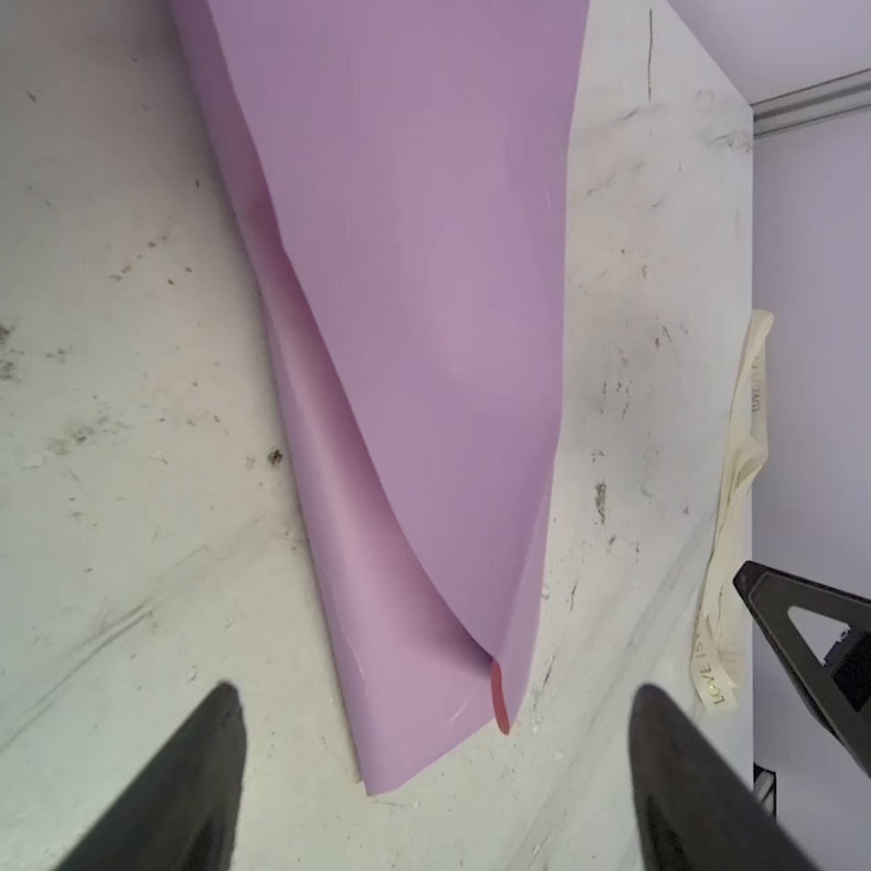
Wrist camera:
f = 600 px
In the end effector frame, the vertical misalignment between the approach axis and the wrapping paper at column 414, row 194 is 49 millimeters up.
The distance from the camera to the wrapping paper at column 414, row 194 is 198 millimeters.
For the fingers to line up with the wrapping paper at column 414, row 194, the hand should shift 7 millimeters left.
